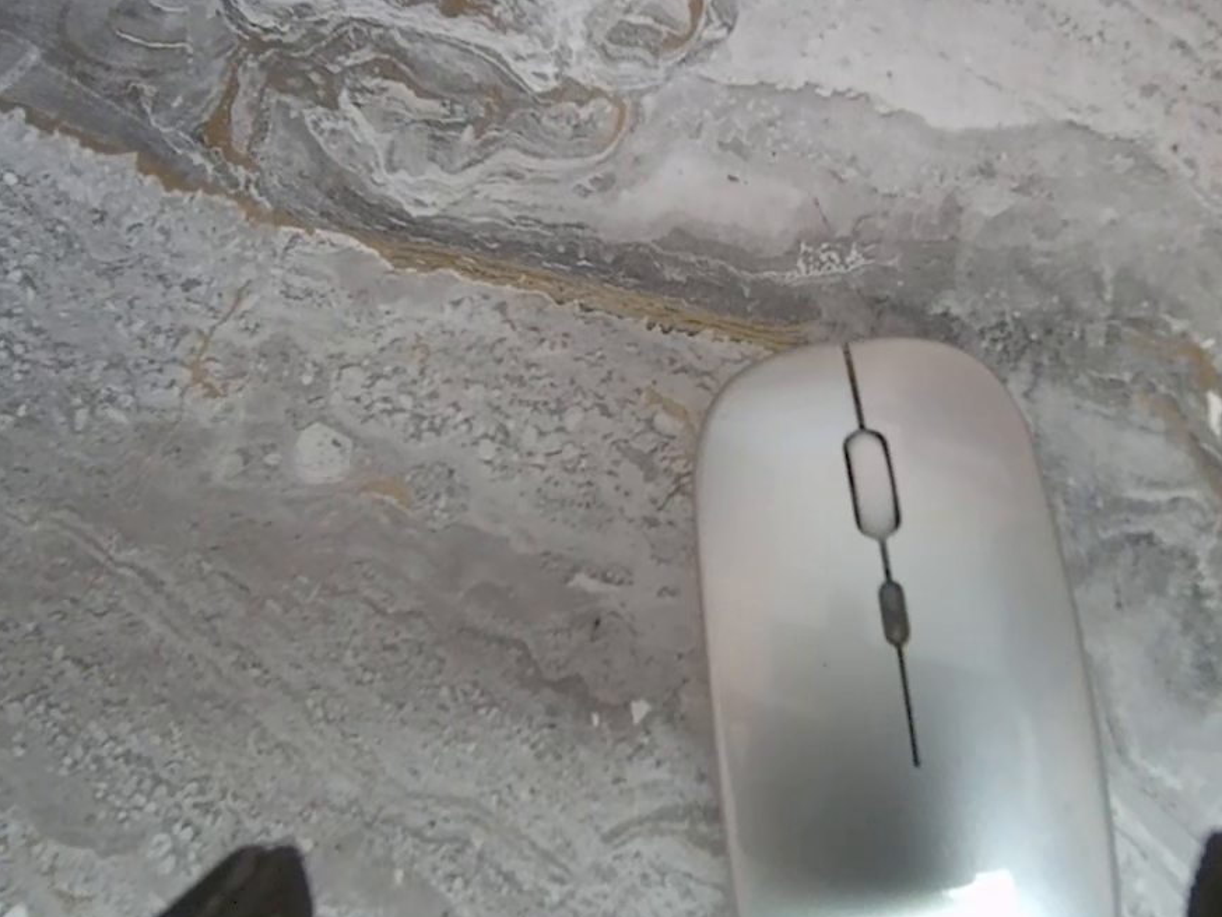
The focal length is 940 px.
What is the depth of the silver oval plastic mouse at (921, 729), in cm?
13.5
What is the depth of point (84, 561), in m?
0.163
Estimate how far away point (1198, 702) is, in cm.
15.6
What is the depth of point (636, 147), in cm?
17.5
